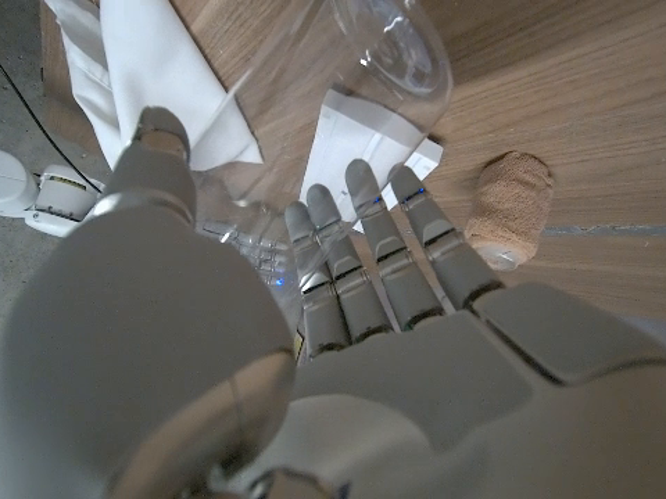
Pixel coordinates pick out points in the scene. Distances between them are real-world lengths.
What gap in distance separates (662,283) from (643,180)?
204 mm

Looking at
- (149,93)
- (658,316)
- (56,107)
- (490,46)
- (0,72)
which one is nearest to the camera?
(490,46)

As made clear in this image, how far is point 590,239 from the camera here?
0.334 meters

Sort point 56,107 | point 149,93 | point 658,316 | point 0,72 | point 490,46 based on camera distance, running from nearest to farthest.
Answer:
point 490,46 < point 149,93 < point 658,316 < point 56,107 < point 0,72

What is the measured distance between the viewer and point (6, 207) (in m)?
0.390

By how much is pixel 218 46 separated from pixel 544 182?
0.303 metres

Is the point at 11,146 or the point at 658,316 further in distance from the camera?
the point at 11,146

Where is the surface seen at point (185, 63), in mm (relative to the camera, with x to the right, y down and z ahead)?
(-132, -153, 279)

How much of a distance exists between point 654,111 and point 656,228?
0.145 metres

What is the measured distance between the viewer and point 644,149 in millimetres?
220

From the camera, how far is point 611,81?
0.189m

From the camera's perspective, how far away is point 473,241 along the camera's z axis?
26.5cm

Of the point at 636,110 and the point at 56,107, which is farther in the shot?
the point at 56,107

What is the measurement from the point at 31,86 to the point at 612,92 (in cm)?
96.5

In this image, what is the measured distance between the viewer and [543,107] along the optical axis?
0.220m

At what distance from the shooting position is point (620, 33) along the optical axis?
0.548 ft

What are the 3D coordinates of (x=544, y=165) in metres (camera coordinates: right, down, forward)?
(0.180, -0.065, 0.265)

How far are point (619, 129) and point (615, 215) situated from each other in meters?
0.111

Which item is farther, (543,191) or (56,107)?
(56,107)

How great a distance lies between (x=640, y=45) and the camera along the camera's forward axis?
168mm

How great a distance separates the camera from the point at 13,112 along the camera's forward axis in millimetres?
649

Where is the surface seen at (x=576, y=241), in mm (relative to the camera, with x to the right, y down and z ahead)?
(275, -8, 348)

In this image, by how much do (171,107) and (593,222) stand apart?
427 mm
